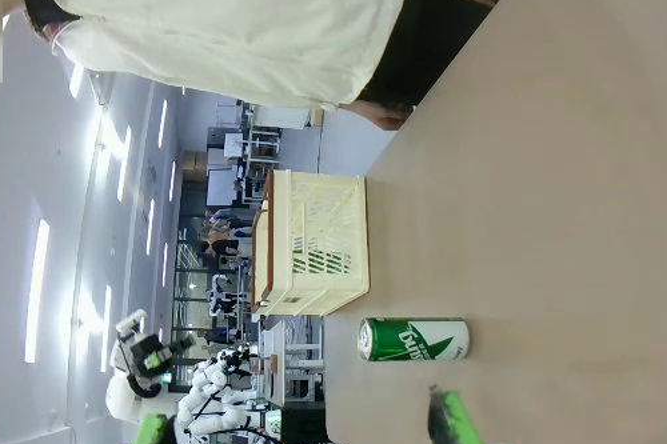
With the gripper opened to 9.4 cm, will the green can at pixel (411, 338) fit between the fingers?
Yes.
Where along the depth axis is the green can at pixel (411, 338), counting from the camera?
Estimated at 21.9 in.
